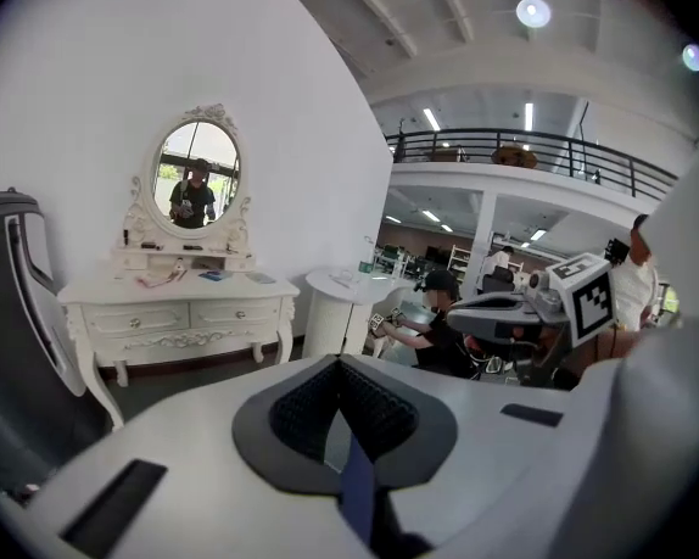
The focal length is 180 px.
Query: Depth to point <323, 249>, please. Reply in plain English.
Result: The distance between the lens and point <323, 249> is 57.3 inches.
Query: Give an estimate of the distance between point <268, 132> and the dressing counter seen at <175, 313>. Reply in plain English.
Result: The estimated distance from the dressing counter seen at <175, 313> to point <268, 132> is 41.6 inches.
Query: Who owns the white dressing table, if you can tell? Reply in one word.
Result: Unknown
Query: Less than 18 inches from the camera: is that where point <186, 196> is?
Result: no
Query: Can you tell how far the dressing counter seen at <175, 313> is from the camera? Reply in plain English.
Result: Looking through the camera, the dressing counter seen at <175, 313> is about 19.7 inches away.
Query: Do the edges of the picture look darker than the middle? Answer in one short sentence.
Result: Yes, the corners of the picture fade to black.
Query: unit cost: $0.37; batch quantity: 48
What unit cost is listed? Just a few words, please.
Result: $0.37 per unit
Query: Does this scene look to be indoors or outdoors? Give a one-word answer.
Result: Indoors
